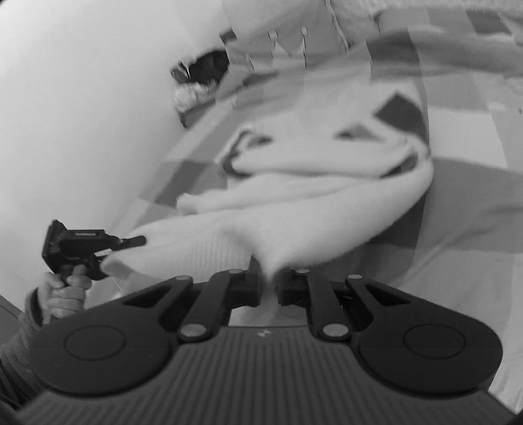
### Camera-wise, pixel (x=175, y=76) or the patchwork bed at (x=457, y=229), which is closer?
The patchwork bed at (x=457, y=229)

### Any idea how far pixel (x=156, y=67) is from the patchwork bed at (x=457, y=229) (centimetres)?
177cm

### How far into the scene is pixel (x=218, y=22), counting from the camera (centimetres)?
125cm

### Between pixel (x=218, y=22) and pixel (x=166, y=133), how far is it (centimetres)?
84cm

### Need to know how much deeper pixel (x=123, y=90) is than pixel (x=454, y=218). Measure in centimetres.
94cm

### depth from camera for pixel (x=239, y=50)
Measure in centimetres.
110cm

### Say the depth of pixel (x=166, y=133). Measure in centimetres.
149cm

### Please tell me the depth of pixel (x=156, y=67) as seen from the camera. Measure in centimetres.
133cm

